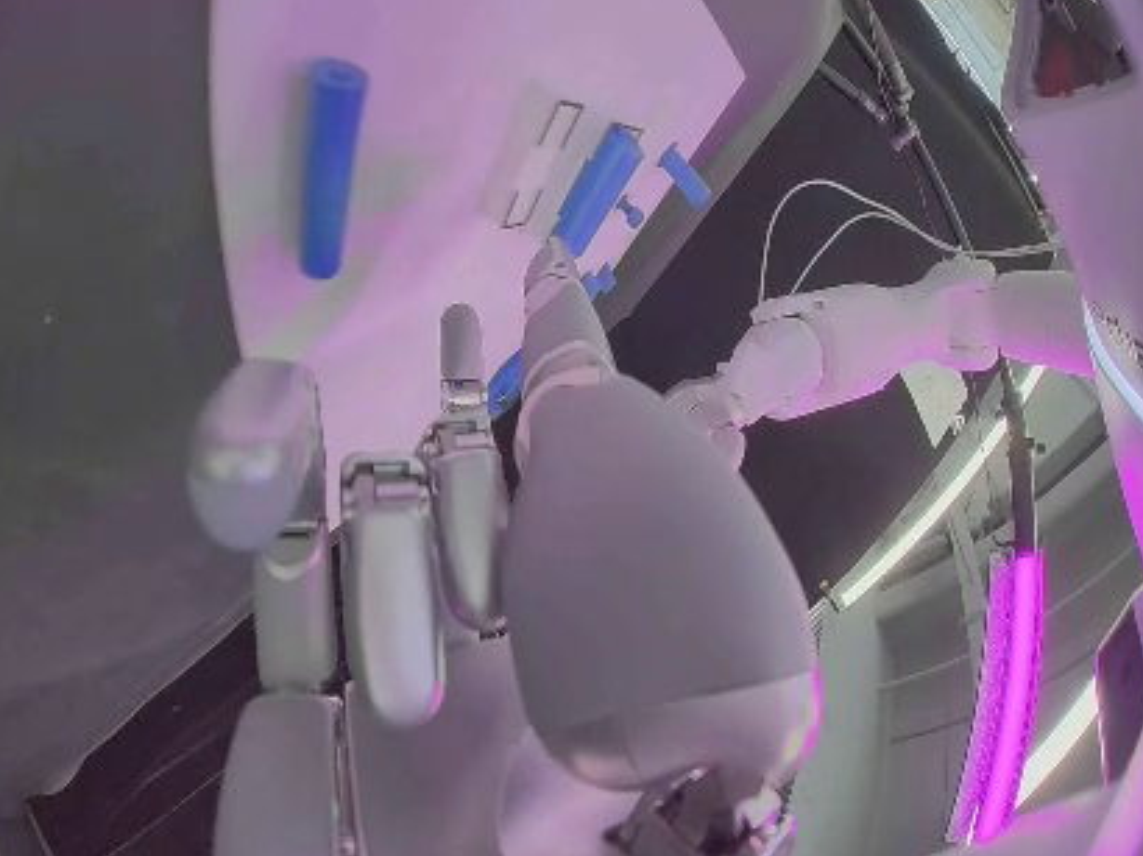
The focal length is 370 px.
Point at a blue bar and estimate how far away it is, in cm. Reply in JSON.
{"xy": [335, 85], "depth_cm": 6.3}
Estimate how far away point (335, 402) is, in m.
0.176
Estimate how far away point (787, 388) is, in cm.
33.8
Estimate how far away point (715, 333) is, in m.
0.799
